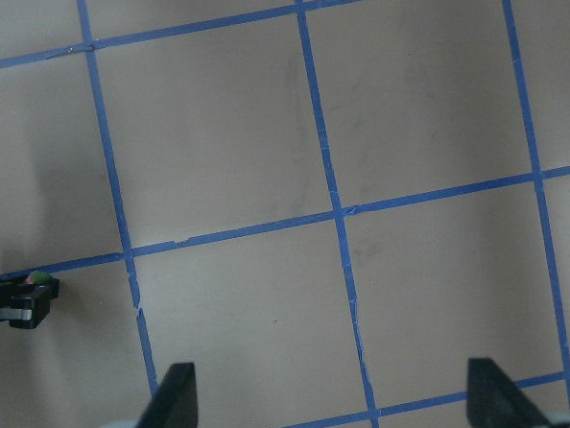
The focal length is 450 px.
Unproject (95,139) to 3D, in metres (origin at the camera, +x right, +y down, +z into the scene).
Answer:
(-0.212, -0.083, 0.502)

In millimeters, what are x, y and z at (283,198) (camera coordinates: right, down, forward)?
(-2, -18, 507)

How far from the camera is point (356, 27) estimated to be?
49.9 cm

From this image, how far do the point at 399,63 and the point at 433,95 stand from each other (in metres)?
0.05

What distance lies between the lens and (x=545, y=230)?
1.671 feet

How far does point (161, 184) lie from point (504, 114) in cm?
39.8

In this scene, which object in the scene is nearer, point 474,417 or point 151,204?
point 474,417

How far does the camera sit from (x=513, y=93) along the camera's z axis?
0.50 metres

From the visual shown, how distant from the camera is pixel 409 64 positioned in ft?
1.64

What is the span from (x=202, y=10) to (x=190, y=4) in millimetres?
15

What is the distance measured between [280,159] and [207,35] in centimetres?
16.0

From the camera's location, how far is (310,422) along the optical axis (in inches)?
20.37

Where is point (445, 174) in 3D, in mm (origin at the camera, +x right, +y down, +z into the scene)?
(184, -46, 506)

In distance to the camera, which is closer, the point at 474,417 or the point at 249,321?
the point at 474,417

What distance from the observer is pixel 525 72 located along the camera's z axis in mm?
501

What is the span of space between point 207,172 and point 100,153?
12.2cm

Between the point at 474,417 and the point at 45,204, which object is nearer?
the point at 474,417

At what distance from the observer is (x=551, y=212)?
50.9cm

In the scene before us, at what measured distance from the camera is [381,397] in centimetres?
51.7

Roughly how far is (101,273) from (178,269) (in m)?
0.09

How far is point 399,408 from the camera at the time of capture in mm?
517
